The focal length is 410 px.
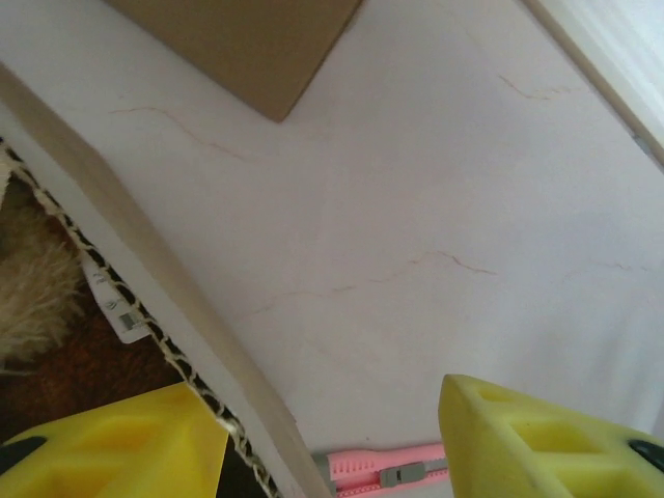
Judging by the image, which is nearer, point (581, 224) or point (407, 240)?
point (407, 240)

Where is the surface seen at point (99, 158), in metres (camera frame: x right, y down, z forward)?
(-0.149, -0.059, 0.262)

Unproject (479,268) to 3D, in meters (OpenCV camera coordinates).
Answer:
(0.130, 0.017, 0.352)

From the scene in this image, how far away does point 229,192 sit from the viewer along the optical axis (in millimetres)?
288

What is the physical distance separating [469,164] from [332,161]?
125 mm

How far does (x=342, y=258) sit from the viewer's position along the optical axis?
31.3cm

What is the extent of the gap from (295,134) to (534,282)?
252mm

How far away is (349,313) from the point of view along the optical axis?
31.3cm

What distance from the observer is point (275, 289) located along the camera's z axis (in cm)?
29.6

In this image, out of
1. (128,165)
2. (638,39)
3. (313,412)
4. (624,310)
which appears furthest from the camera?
(624,310)

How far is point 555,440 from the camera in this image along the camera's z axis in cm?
7.5

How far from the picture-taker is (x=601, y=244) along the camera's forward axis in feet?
1.31

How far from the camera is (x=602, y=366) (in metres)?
0.39

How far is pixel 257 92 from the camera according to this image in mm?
265

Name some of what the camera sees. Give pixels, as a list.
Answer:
- box wall (155, 281)

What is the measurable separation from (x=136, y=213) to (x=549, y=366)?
14.60 inches

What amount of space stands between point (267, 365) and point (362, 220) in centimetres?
13.0

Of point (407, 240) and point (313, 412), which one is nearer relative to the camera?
point (313, 412)
